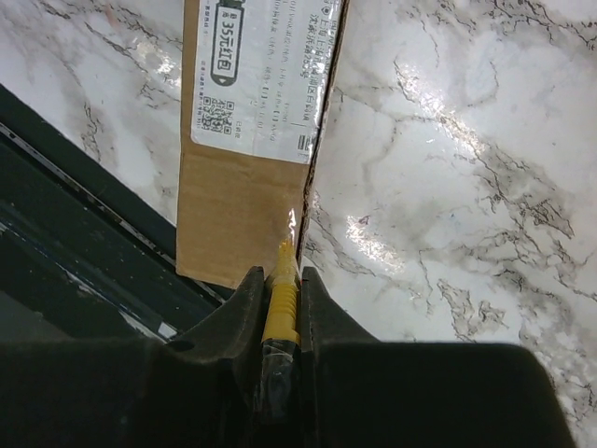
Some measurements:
**Question:** From where this photo was taken, how far away is the point at <198, 254>?
**Answer:** 213 mm

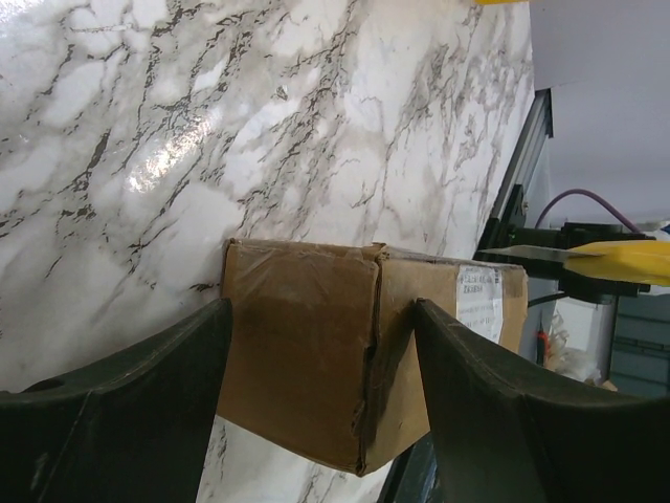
**Question:** From where this photo was taken, how far away is the point at <638, 378>?
**Answer:** 2145 mm

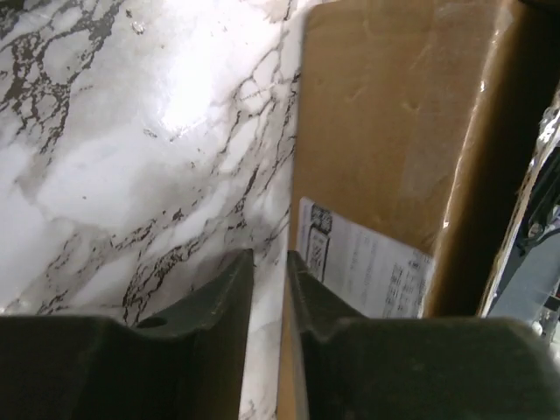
**Question:** From where this photo was taken, how far away is the point at <93, 143>?
**Answer:** 99 mm

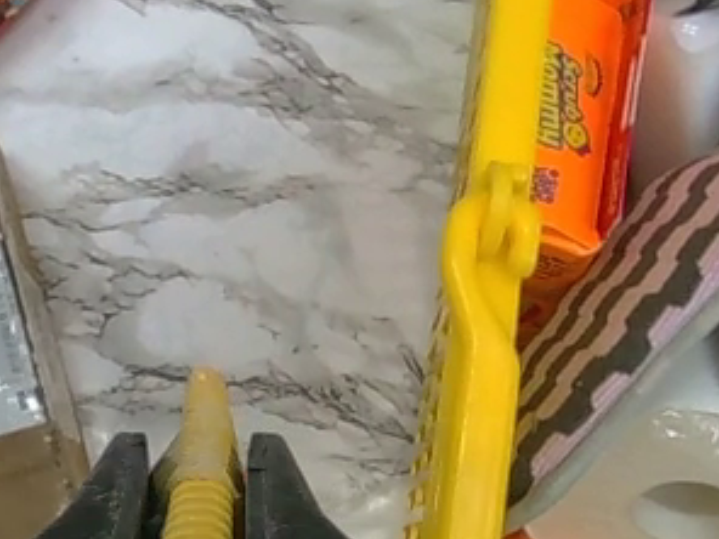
**Question:** From where this photo was taken, how far away is the point at <462, 413>?
**Answer:** 194 mm

